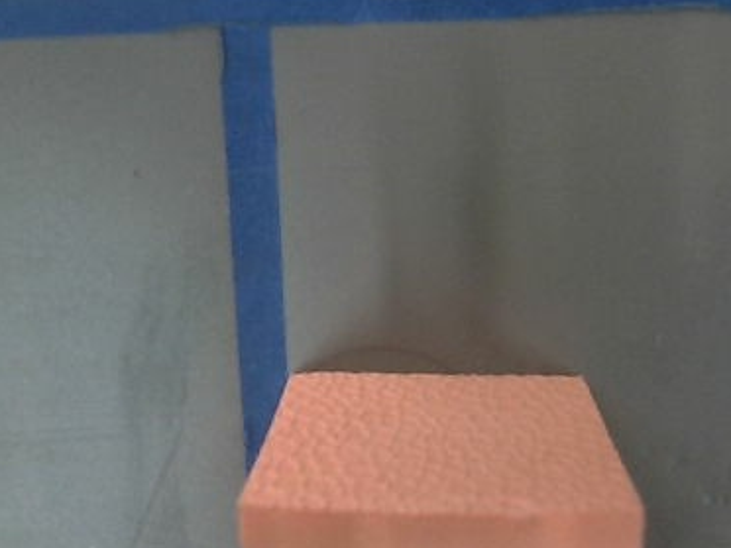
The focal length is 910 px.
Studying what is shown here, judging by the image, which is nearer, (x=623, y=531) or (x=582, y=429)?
(x=623, y=531)

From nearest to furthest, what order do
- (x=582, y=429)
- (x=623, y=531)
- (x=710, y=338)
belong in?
(x=623, y=531)
(x=582, y=429)
(x=710, y=338)

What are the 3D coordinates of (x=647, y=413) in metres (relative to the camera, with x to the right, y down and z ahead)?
(0.058, 0.028, 0.183)

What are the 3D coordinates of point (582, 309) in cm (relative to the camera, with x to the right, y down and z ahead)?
(4.3, 0.7, 18.0)

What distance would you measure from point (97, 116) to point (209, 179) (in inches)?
0.96

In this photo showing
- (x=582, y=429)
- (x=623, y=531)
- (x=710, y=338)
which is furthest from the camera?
(x=710, y=338)

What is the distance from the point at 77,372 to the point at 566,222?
0.104 metres

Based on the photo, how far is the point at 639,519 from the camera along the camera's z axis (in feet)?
0.422

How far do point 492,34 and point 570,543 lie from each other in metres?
0.093

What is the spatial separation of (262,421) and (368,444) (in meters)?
0.043

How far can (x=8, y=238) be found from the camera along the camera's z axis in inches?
7.31

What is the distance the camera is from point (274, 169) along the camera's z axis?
0.179 m

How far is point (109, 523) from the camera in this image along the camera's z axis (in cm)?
19.8

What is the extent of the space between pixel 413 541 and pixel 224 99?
9.2cm

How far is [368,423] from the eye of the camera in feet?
0.526

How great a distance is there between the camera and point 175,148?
7.05 inches

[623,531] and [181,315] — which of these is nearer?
[623,531]

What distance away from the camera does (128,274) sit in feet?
0.609

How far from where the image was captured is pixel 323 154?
0.177 meters

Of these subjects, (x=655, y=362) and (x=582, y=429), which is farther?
(x=655, y=362)

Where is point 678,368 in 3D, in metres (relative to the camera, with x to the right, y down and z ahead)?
(0.063, 0.019, 0.181)

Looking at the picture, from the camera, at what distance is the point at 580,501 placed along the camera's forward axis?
5.20 inches

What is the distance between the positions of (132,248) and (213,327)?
0.022 meters
